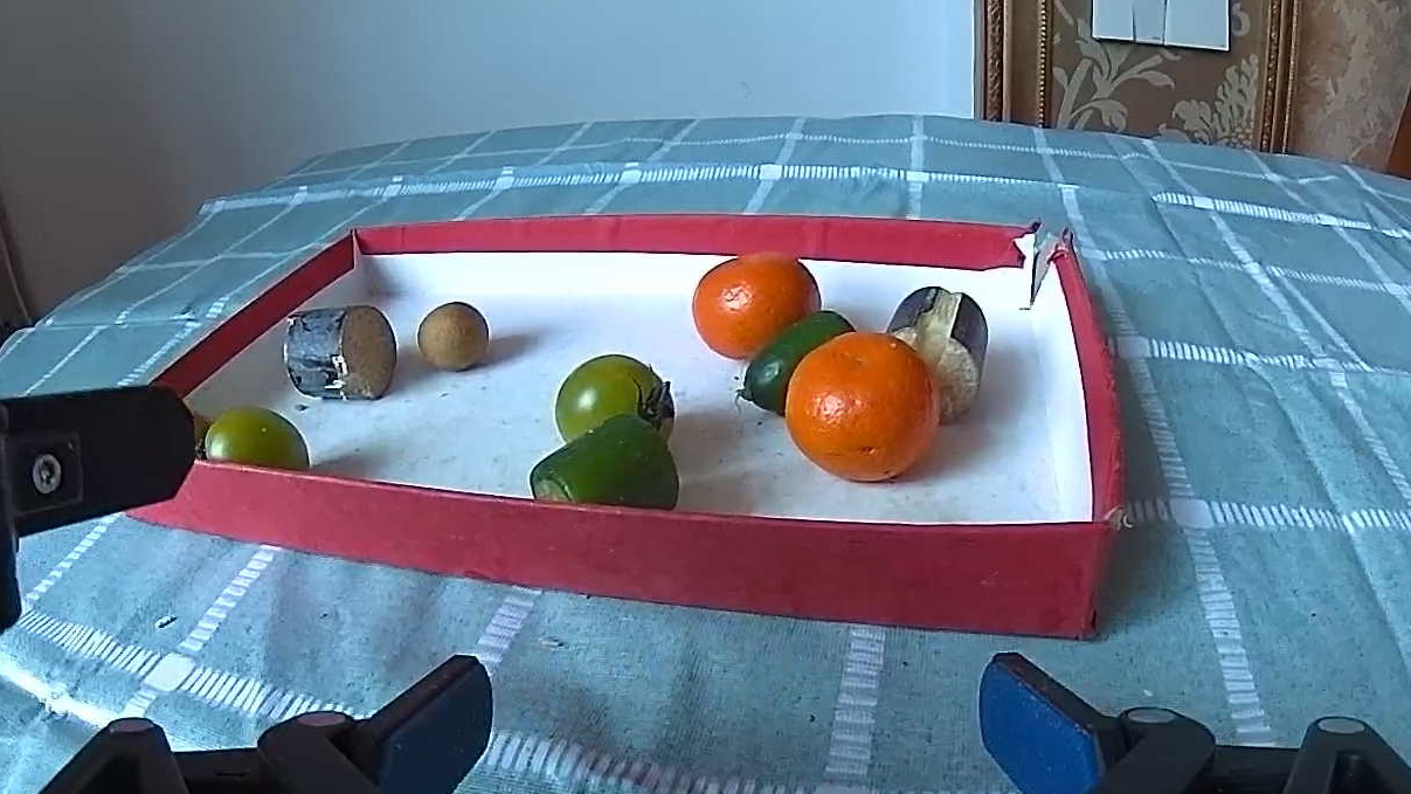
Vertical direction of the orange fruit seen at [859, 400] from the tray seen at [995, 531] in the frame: up
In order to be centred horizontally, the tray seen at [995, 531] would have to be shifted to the left.
